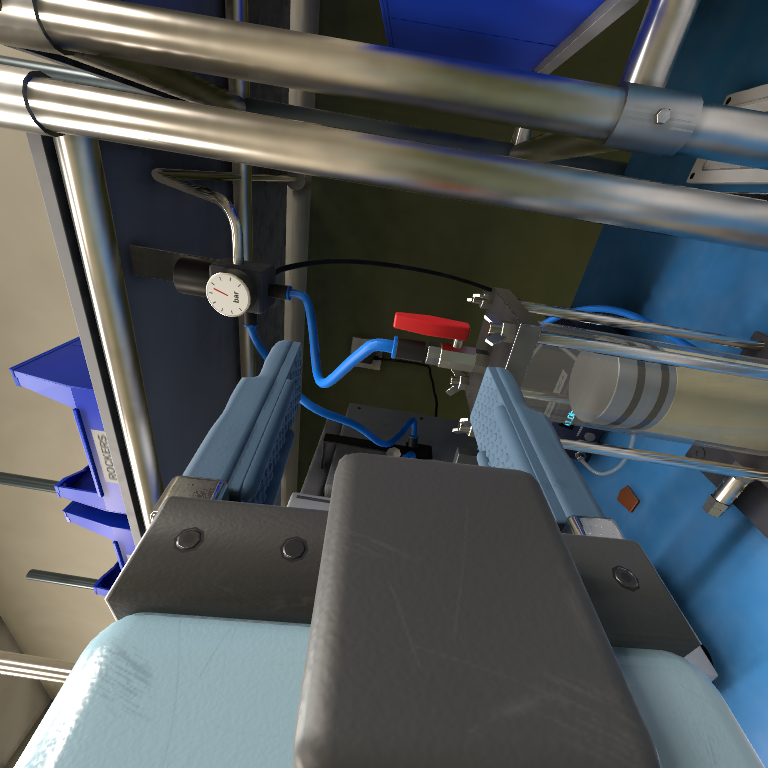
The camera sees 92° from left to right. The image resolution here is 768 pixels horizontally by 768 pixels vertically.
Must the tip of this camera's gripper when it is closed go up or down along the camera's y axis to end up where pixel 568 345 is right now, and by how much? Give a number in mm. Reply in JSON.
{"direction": "up", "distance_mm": 20}

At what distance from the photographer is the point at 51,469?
50.75 inches

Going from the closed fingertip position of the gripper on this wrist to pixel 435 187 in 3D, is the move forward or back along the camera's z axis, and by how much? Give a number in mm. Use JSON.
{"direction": "forward", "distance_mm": 70}

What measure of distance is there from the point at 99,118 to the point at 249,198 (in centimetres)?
36.6

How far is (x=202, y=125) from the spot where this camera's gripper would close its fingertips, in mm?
197

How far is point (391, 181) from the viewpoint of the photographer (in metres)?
0.229

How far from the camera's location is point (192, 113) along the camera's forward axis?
21.8 centimetres

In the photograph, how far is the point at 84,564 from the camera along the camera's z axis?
60.60 inches

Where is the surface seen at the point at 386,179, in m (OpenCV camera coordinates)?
(0.002, -0.126, 0.228)

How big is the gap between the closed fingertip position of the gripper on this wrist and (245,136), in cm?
18.0

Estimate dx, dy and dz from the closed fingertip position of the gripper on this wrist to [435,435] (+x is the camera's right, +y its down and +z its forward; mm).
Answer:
(82, 85, 453)

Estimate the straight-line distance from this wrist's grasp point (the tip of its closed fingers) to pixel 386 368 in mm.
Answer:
852

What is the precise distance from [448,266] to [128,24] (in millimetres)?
724

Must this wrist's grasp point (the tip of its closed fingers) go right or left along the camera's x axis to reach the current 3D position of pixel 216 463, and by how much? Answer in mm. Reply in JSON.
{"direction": "left", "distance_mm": 43}

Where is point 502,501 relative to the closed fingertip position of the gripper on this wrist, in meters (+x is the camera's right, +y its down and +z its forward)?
(0.013, 0.017, -0.107)

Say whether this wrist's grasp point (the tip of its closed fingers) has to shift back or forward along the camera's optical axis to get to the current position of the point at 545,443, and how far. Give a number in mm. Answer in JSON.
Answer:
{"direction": "back", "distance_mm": 44}

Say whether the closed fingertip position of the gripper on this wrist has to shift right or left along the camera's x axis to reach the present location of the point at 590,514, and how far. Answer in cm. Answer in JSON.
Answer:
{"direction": "right", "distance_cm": 4.9}

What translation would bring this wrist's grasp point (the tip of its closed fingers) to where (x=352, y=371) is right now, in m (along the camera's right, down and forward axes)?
(-0.090, -0.034, 0.862)

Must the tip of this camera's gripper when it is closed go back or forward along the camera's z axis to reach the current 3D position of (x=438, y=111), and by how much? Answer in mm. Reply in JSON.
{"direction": "forward", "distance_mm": 76}

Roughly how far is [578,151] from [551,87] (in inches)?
4.31
